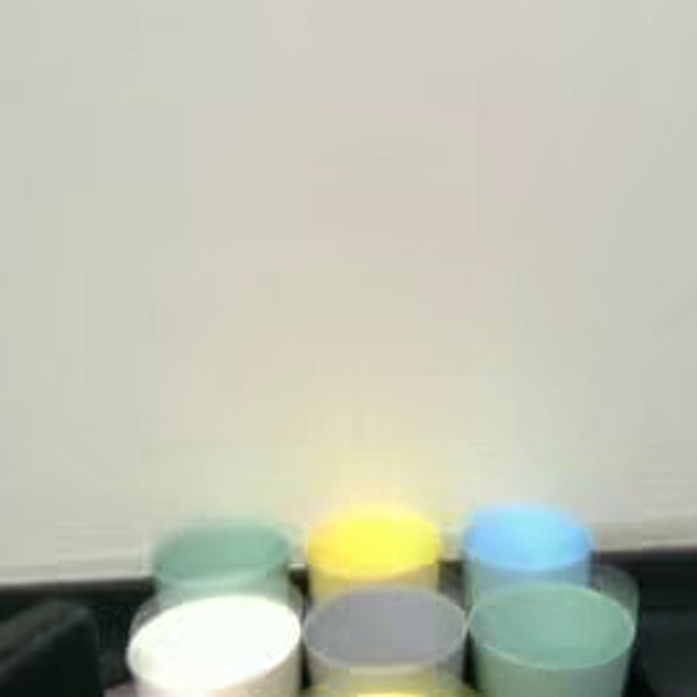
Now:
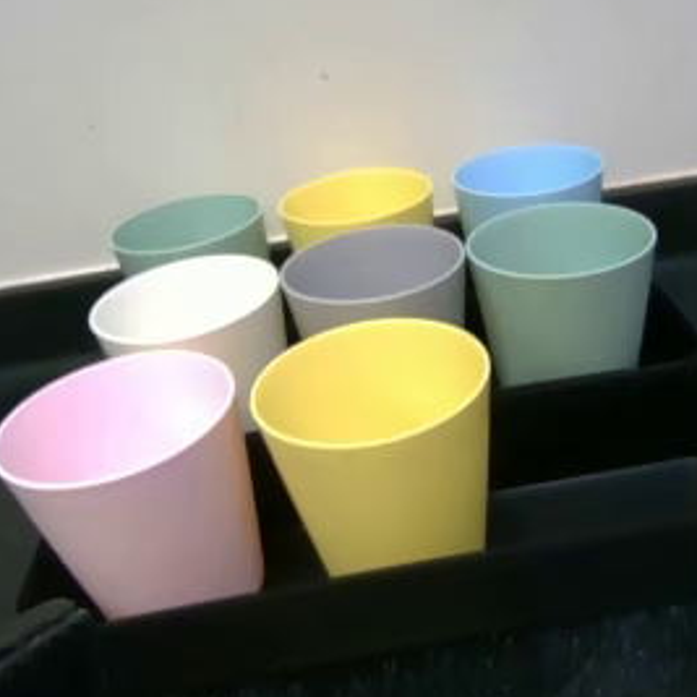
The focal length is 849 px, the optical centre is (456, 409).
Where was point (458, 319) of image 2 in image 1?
[457, 684]
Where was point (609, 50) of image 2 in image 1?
[601, 438]
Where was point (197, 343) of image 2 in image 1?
[224, 693]
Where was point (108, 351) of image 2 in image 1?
[142, 689]
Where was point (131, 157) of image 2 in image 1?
[177, 481]
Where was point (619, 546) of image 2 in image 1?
out of view
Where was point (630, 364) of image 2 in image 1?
out of view
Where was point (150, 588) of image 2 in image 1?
out of view
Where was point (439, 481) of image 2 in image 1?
out of view
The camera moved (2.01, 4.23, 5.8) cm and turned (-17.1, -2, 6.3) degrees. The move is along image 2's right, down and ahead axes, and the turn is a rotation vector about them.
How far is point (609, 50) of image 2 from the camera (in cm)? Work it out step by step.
In image 1: (601, 438)
Lens distortion: small
Corrected for the turn = (601, 438) rotated by (17.1, 2, -6.3) degrees = (626, 160)
Shift in y = 160 - 50 = 110 px
Pixels from centre = 160 - 409 = -249 px
Depth = (focal length * move down - pixels from centre * move ahead) / shift = (849 * 4.23 - (-249) * 5.8) / 110 = (3591.27 - (-1444.2)) / 110 = 5035.47 / 110 = 45.8 cm
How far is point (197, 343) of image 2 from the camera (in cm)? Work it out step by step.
In image 1: (224, 693)
Lens distortion: small
Corrected for the turn = (224, 693) rotated by (17.1, 2, -6.3) degrees = (284, 449)
Shift in y = 449 - 343 = 106 px
Pixels from centre = 449 - 409 = 40 px
Depth = (focal length * move down - pixels from centre * move ahead) / shift = (849 * 4.23 - 40 * 5.8) / 106 = (3591.27 - 232) / 106 = 3359.27 / 106 = 31.7 cm
